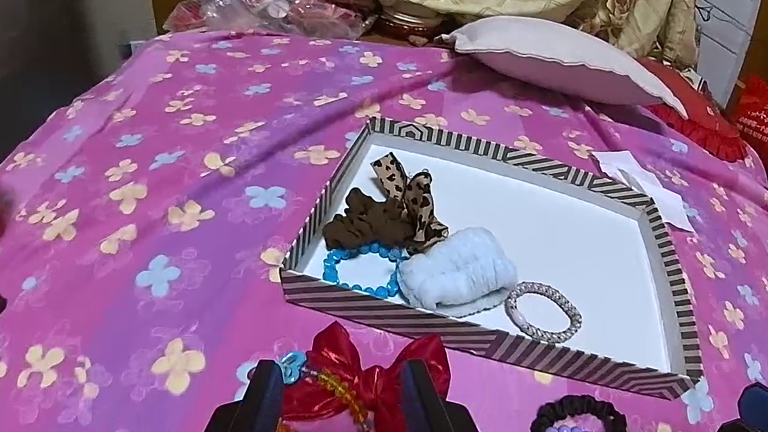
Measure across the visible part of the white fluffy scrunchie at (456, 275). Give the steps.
True size ≈ 5.8 cm
Opposite edges: (436, 242), (475, 313)
Size in pixels = √((475 − 436)² + (313 − 242)²) = 81 px
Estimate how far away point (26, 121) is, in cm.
86.8
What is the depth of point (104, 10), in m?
1.105
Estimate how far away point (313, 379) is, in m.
0.229
